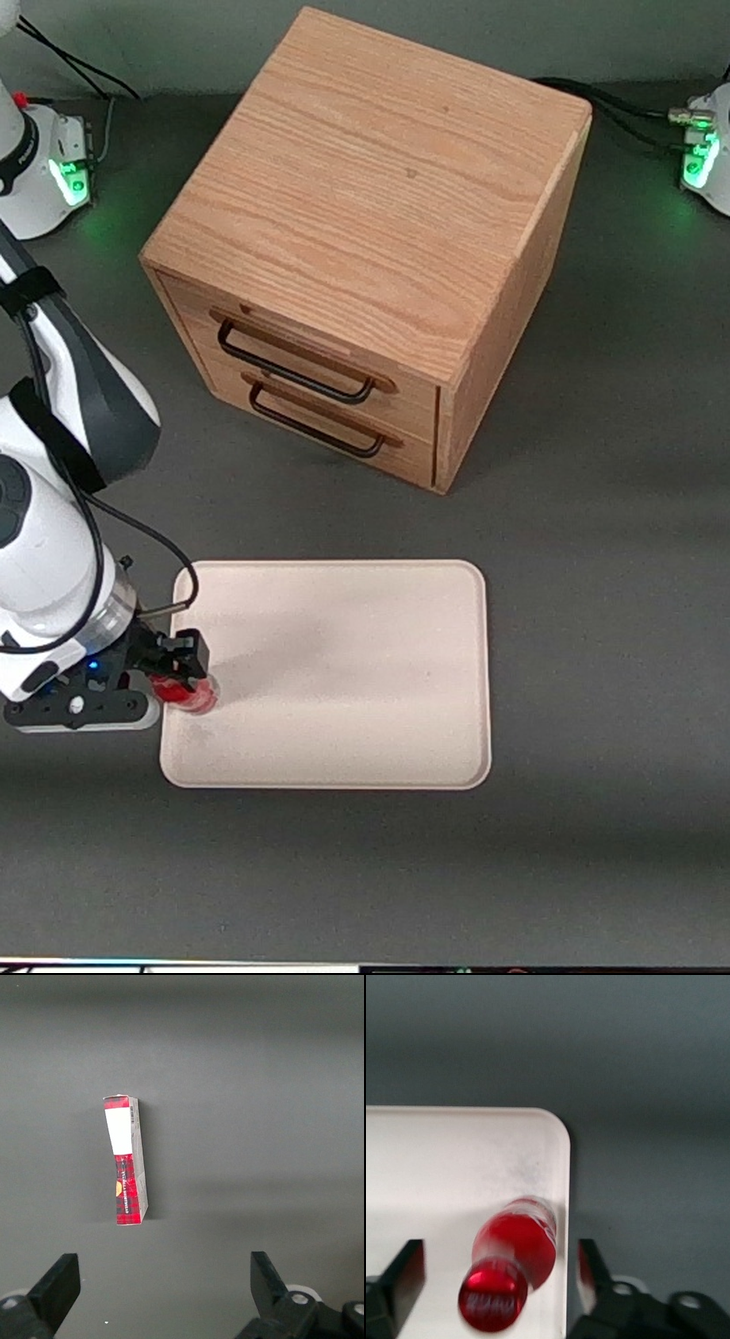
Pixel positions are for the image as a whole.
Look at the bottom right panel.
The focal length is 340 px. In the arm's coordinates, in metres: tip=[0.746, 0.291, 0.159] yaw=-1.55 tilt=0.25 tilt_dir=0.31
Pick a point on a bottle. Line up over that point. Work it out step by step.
Bottle: at (510, 1260)
Spot straight below the gripper: (508, 1233)
Offset right in the picture ≈ 0.005 m
Offset up in the picture ≈ -0.008 m
Picture right, in the arm's axes = (cos(yaw), sin(yaw)) = (cos(-1.55), sin(-1.55)) = (0.021, -1.000)
Picture up, in the arm's axes = (-sin(yaw), cos(yaw)) = (1.000, 0.021)
Move = offset right · picture right + offset up · picture up = 0.005 · (0.021, -1.000) + (-0.008) · (1.000, 0.021) = (-0.008, -0.005) m
Goal = tip + move = (0.746, 0.291) + (-0.008, -0.005) = (0.738, 0.286) m
Length of the move = √((-0.008)² + (-0.005)²) = 0.009 m
Lined up before moving (within 0.02 m)? 0.009 < 0.02, so yes
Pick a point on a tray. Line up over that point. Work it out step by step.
Tray: at (366, 1189)
Spot straight below the gripper: (508, 1233)
Offset right in the picture ≈ -0.152 m
Offset up in the picture ≈ 0.023 m
Picture right, in the arm's axes = (cos(yaw), sin(yaw)) = (cos(-1.55), sin(-1.55)) = (0.021, -1.000)
Picture up, in the arm's axes = (-sin(yaw), cos(yaw)) = (1.000, 0.021)
Move = offset right · picture right + offset up · picture up = -0.152 · (0.021, -1.000) + 0.023 · (1.000, 0.021) = (0.020, 0.152) m
Goal = tip + move = (0.746, 0.291) + (0.020, 0.152) = (0.766, 0.443) m
Length of the move = √(0.020² + 0.152²) = 0.153 m
Lined up before moving (within 0.02 m)? 0.153 ≥ 0.02, so no
